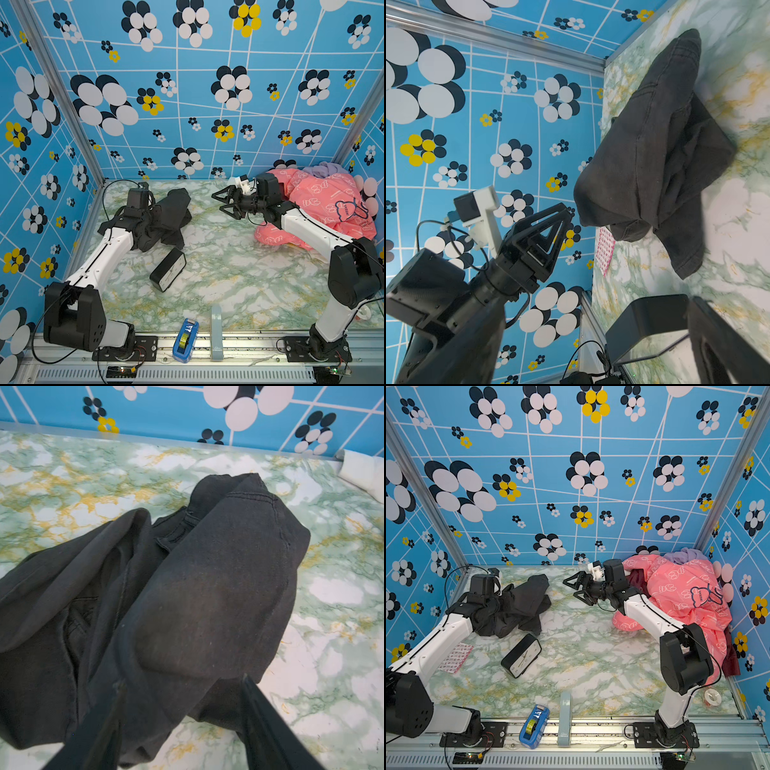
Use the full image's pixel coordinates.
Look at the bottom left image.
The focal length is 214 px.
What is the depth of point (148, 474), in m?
0.354
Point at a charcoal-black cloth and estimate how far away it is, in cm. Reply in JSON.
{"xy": [160, 591], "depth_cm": 15.1}
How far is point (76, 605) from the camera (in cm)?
23.9
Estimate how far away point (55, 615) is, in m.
0.228
